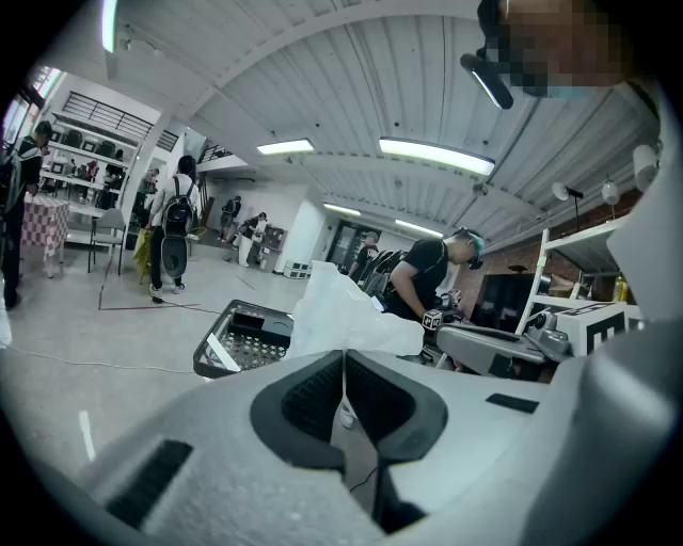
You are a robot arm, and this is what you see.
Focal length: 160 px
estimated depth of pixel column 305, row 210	4.7 metres.
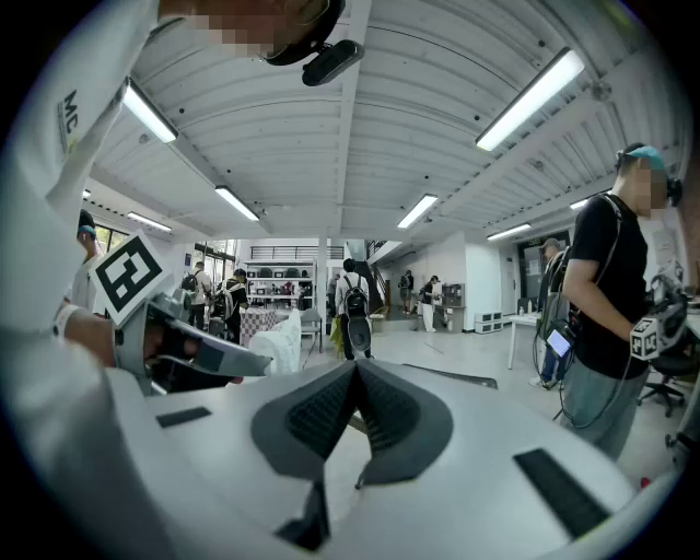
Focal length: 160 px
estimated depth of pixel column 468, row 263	3.9 metres.
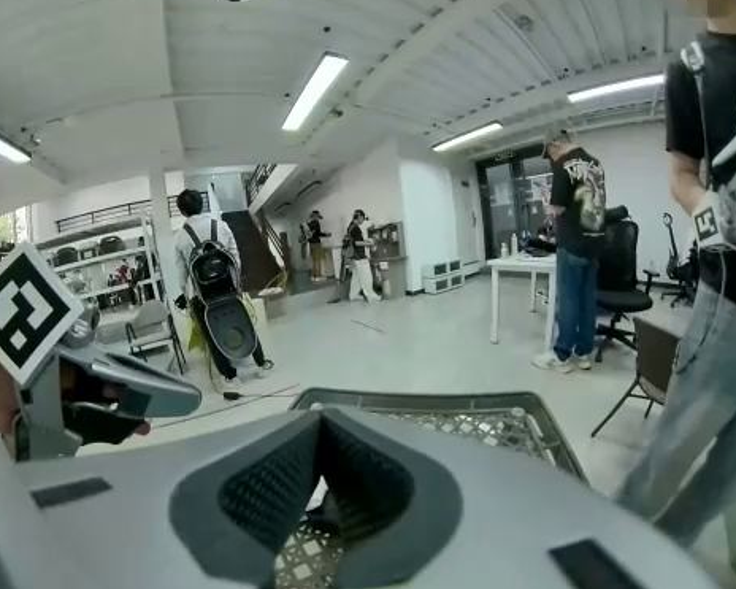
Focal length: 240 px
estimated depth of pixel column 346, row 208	5.2 metres.
